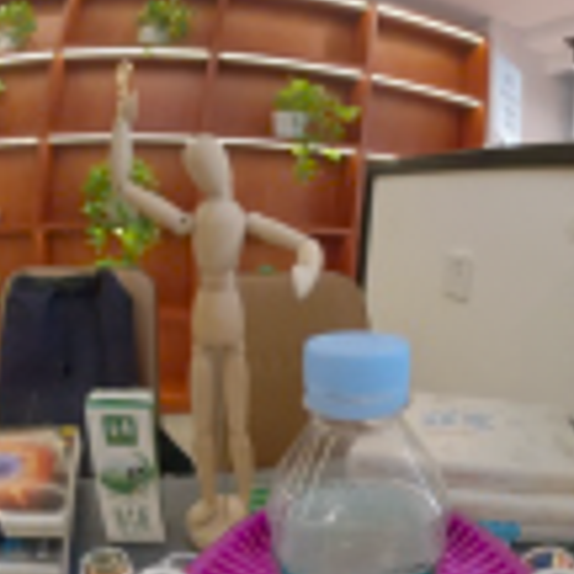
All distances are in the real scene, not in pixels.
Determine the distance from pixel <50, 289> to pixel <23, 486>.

0.63 metres

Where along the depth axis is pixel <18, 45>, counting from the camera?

1.81 metres

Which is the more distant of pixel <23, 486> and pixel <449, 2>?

Pixel <449, 2>

